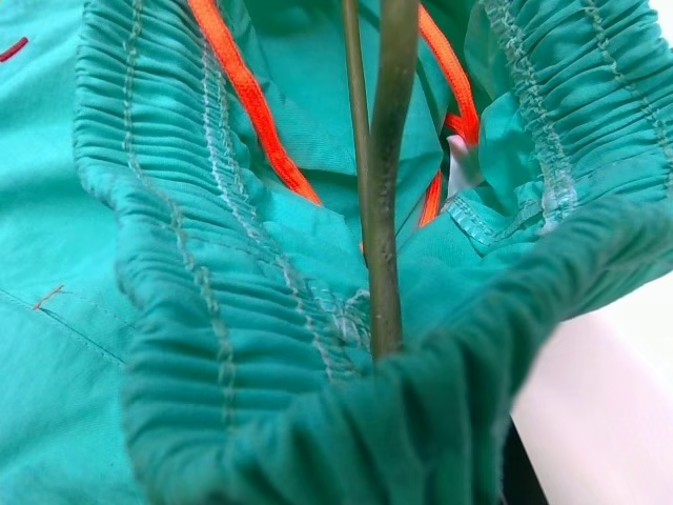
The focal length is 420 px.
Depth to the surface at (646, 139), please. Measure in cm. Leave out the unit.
8.2
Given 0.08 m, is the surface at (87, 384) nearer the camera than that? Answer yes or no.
No.
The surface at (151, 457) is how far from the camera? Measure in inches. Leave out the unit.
2.9
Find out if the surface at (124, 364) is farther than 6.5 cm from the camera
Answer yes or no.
Yes.
